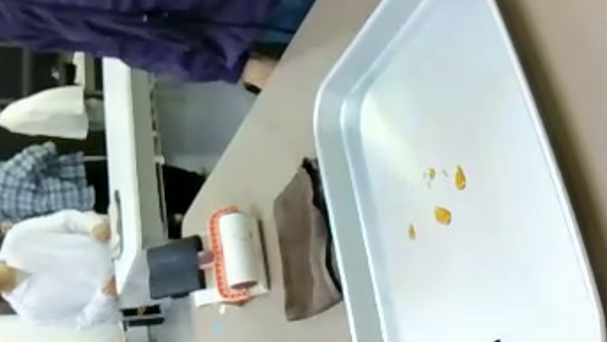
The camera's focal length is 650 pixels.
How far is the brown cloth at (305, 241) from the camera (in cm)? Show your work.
Physical size ≈ 17.3 cm
Endpoints: (297, 170), (314, 316)
Size in the image = √((314 − 297)² + (316 − 170)²) = 147 px
Depth = focal length × physical size ÷ size in the image = 650 × 17.3 ÷ 147 = 76.5 cm
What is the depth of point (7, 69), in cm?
678.1
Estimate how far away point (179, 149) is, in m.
4.883
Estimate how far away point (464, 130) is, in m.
0.490
